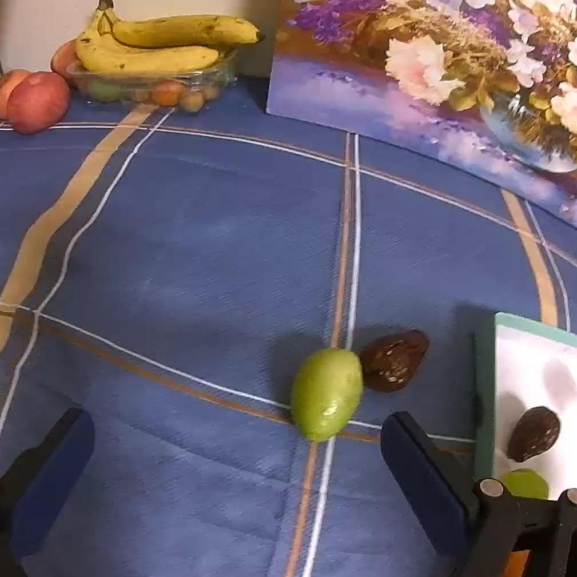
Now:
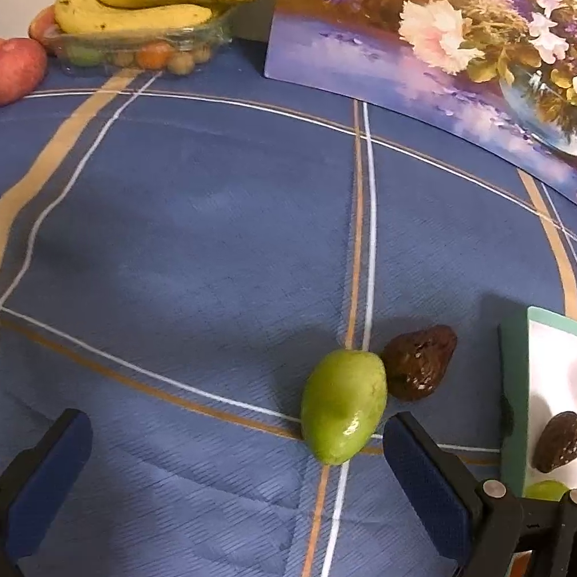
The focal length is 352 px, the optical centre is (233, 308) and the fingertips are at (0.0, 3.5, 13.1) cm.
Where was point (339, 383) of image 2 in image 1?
[322, 375]
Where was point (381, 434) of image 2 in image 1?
[368, 426]
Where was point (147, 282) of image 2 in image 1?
[162, 294]
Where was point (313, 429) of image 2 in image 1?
[301, 413]
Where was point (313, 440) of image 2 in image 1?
[301, 421]
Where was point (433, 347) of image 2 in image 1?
[403, 347]
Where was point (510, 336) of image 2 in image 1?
[482, 340]
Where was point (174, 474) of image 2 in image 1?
[186, 451]
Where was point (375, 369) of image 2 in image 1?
[353, 364]
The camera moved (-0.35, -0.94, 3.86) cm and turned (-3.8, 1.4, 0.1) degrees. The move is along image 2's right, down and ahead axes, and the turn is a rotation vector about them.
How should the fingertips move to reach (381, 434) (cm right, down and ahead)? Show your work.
Same point in image 1: (368, 426)
Lens distortion: too large to triangulate
Depth by eye ≈ 16.0 cm
Right of the camera ≈ 7.5 cm
Down from the camera ≈ 6.5 cm
Offset = (right, down, depth) - fingertips = (7.5, 6.5, 16.0) - (0.0, 3.5, 13.1) = (7.5, 3.0, 2.9) cm
If I closed now, would that point be between the fingertips? no
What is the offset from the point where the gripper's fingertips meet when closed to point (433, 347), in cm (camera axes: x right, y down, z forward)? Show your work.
Same point in image 1: (403, 347)
Lens distortion: too large to triangulate
Depth by eye ≈ 15.5 cm
Right of the camera ≈ 10.0 cm
Down from the camera ≈ 2.0 cm
Offset = (right, down, depth) - fingertips = (10.0, 2.0, 15.5) - (0.0, 3.5, 13.1) = (10.0, -1.5, 2.4) cm
If I closed now, would that point be between the fingertips? no
